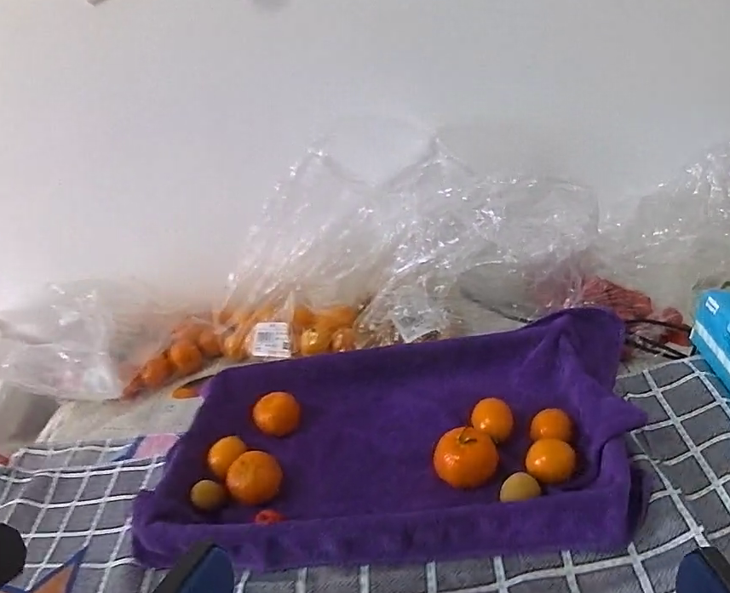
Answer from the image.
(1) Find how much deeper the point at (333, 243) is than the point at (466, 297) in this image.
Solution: about 7.5 centimeters
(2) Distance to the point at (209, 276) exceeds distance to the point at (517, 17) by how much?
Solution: about 15.9 centimeters
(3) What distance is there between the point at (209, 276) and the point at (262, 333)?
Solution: about 14.4 centimeters
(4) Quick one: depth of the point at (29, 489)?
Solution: about 44.1 centimeters
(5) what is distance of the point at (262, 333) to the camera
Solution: about 57.0 centimeters
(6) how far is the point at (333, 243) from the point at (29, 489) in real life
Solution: about 41.9 centimeters
